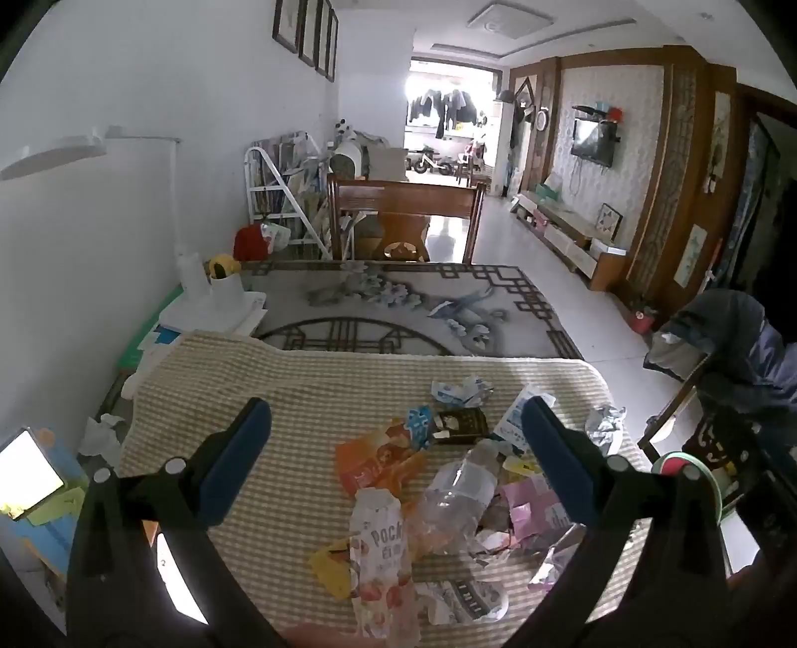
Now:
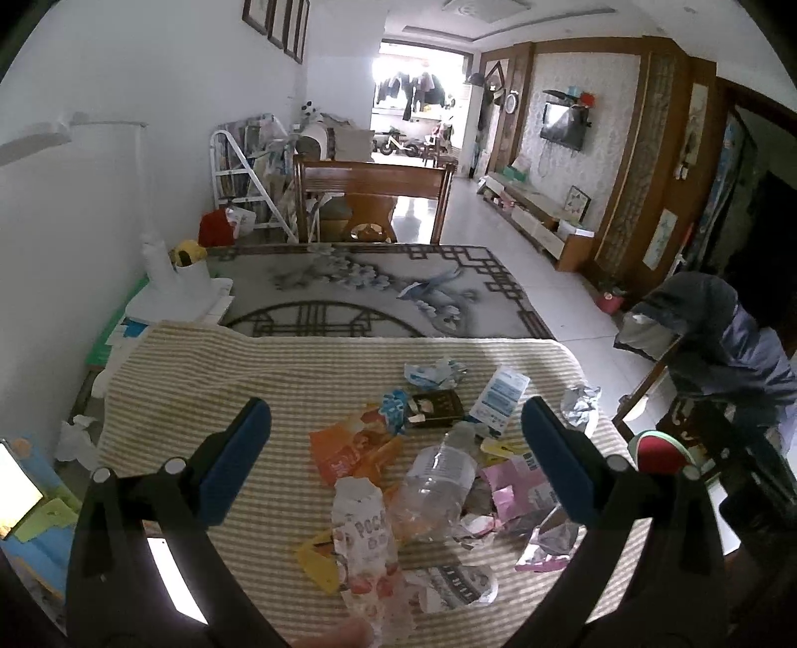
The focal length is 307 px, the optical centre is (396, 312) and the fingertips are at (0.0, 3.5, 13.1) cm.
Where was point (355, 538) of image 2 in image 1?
[370, 546]
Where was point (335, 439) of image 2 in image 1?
[359, 451]
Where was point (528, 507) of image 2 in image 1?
[544, 525]
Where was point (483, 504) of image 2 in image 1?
[500, 521]
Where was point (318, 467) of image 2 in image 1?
[340, 478]
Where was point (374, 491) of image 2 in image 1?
[392, 501]
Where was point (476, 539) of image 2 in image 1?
[491, 555]
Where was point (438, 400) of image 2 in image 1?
[463, 417]
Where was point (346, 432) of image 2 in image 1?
[370, 446]
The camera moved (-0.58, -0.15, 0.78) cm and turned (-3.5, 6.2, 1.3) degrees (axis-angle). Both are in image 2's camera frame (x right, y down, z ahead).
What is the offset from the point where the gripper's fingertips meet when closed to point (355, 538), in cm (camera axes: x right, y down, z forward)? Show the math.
In image 1: (370, 546)
Lens distortion: too large to triangulate
Depth by eye ≈ 17.6 cm
Right of the camera ≈ -2.9 cm
Down from the camera ≈ 16.3 cm
From the fingertips = (right, down, depth) − fingertips = (-2.9, 16.3, 17.6) − (0.0, 3.5, 13.1) = (-2.9, 12.8, 4.5) cm
Between the fingers? no
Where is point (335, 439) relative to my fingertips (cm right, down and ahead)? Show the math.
In image 1: (359, 451)
Lens distortion: small
With the camera's turn undone = (359, 451) rotated by (3.5, -6.2, -1.3) degrees = (329, 432)
Disparity in y = 432 − 439 = -7 px, too small to triangulate
Depth by eye ≈ 30.9 cm
Right of the camera ≈ -6.6 cm
Down from the camera ≈ 13.8 cm
From the fingertips = (right, down, depth) − fingertips = (-6.6, 13.8, 30.9) − (0.0, 3.5, 13.1) = (-6.6, 10.3, 17.8) cm
Between the fingers? no
